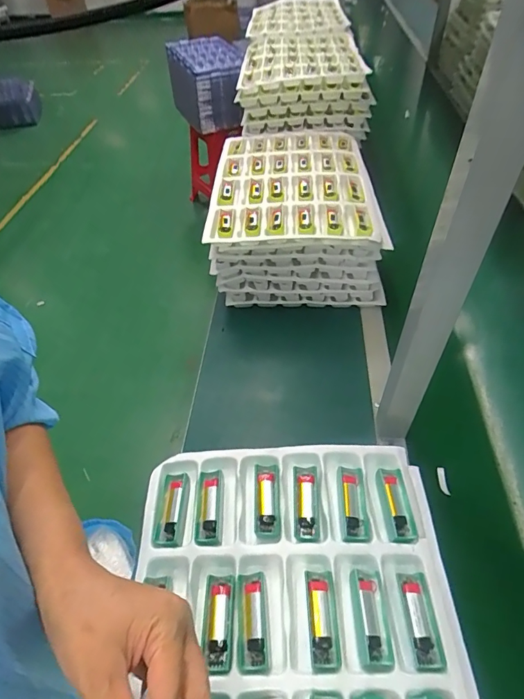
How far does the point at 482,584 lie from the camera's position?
885mm

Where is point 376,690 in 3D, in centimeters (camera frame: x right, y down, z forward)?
(10.1, 30.1, 37.6)

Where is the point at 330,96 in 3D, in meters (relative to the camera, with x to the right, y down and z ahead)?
(0.166, -0.615, 1.034)

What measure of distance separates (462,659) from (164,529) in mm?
328

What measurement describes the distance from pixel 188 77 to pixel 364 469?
2316 mm

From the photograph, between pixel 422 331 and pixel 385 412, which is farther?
pixel 385 412

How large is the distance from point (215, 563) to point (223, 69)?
2.421 meters

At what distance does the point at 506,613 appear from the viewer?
840 millimetres

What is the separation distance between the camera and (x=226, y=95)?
2128 mm

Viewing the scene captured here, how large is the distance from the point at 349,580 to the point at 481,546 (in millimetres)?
638

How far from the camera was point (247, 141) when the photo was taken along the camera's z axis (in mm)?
1051

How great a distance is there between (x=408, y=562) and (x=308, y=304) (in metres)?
0.510

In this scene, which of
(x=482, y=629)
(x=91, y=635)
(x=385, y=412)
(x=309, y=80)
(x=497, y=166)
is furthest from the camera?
(x=309, y=80)

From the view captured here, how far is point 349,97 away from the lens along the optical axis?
3.386 feet

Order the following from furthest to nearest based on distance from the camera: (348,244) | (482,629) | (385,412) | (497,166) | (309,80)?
(309,80) > (482,629) > (348,244) > (385,412) > (497,166)

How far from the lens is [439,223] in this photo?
729mm

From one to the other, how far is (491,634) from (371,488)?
61.6 cm

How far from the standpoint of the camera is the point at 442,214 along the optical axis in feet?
2.413

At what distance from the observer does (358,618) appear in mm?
414

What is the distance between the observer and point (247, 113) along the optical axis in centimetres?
109.0

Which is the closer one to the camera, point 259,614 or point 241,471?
point 259,614

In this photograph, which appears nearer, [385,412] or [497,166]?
[497,166]

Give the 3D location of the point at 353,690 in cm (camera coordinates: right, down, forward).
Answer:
(8.1, 30.1, 37.5)
